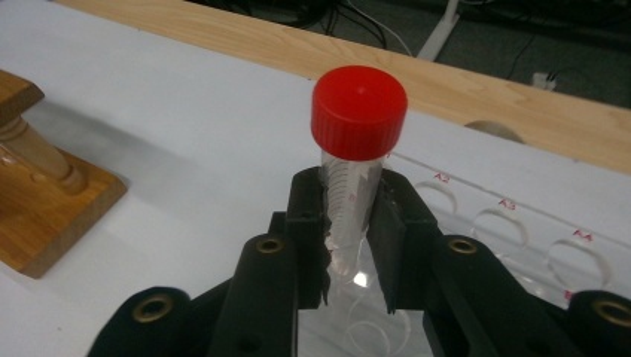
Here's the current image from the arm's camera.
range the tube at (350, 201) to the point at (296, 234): 1.5 centimeters
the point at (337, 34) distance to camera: 145.1 centimeters
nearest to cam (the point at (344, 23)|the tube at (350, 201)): The tube at (350, 201)
